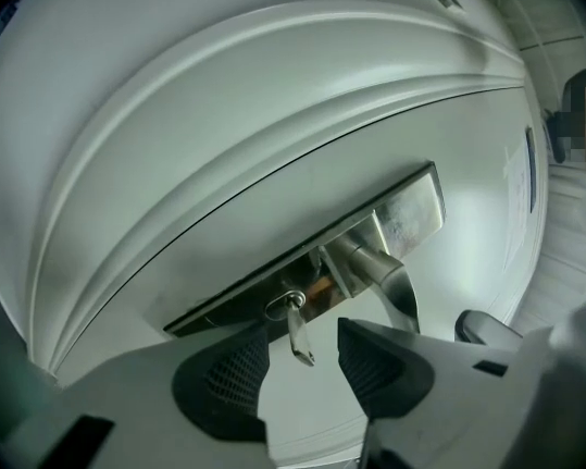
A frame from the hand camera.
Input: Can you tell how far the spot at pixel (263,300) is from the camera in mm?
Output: 130mm
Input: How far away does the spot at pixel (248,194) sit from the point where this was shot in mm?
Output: 121mm
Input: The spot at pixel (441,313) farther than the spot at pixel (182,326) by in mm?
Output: 77mm
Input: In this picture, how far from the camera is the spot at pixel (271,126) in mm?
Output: 108mm
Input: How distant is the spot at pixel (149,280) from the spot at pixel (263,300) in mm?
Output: 108mm
